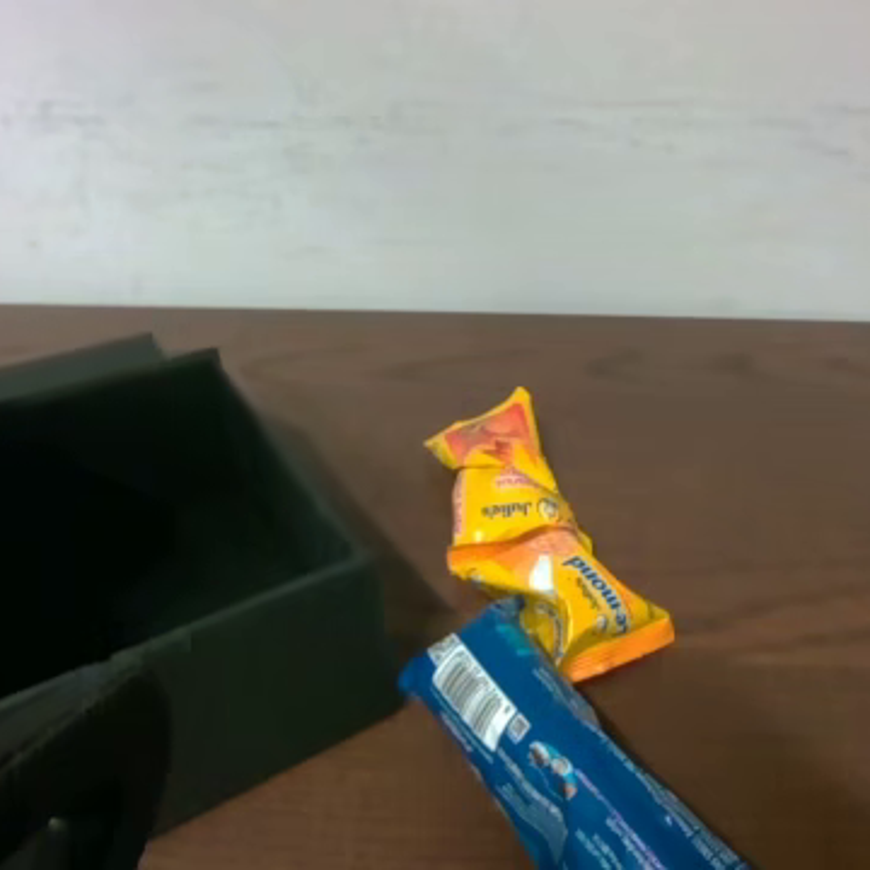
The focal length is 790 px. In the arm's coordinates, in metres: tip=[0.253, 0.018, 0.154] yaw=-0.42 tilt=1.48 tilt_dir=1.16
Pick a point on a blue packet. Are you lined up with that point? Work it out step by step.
Blue packet: at (595, 813)
Spot straight below the gripper: below the picture
Gap right in the picture ≈ 0.013 m
Gap up in the picture ≈ 0.072 m
Picture right, in the arm's axes = (cos(yaw), sin(yaw)) = (cos(-0.42), sin(-0.42)) = (0.913, -0.408)
Picture up, in the arm's axes = (-sin(yaw), cos(yaw)) = (0.408, 0.913)
Move = gap right × picture right + gap up × picture up = 0.013 × (0.913, -0.408) + 0.072 × (0.408, 0.913) = (0.041, 0.060) m
New position = tip + move = (0.253, 0.018) + (0.041, 0.060) = (0.294, 0.078) m
Distance to move = √(0.041² + 0.060²) = 0.073 m
Lined up (within 0.02 m)? 0.073 ≥ 0.02, so no
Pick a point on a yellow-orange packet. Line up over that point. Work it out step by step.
Yellow-orange packet: at (520, 552)
Spot straight below the gripper: below the picture
Gap right in the picture ≈ -0.010 m
Gap up in the picture ≈ 0.189 m
Picture right, in the arm's axes = (cos(yaw), sin(yaw)) = (cos(-0.42), sin(-0.42)) = (0.913, -0.408)
Picture up, in the arm's axes = (-sin(yaw), cos(yaw)) = (0.408, 0.913)
Move = gap right × picture right + gap up × picture up = -0.010 × (0.913, -0.408) + 0.189 × (0.408, 0.913) = (0.068, 0.177) m
New position = tip + move = (0.253, 0.018) + (0.068, 0.177) = (0.321, 0.195) m
Distance to move = √(0.068² + 0.177²) = 0.190 m
Lined up already (within 0.02 m)? 0.190 ≥ 0.02, so no
